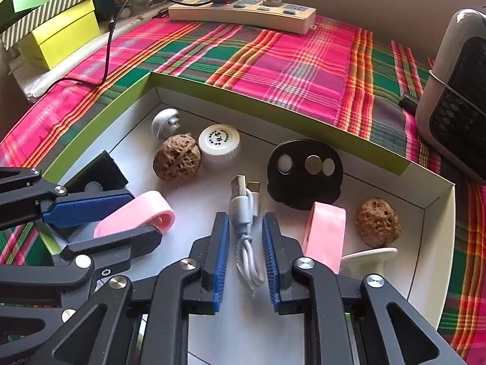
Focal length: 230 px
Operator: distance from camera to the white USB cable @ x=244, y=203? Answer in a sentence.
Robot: The z-distance from the camera to the white USB cable @ x=244, y=203 is 120mm.
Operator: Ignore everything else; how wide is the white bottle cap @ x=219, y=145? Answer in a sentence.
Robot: The real width of the white bottle cap @ x=219, y=145 is roughly 25mm.
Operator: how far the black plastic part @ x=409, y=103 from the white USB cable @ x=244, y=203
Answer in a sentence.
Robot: The direct distance between the black plastic part @ x=409, y=103 and the white USB cable @ x=244, y=203 works out to 202mm.
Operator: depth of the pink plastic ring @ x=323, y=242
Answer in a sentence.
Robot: The z-distance from the camera to the pink plastic ring @ x=323, y=242 is 99mm.
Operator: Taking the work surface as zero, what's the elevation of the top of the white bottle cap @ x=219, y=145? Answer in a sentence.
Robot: Measured up from the work surface, the highest point of the white bottle cap @ x=219, y=145 is at 20mm.
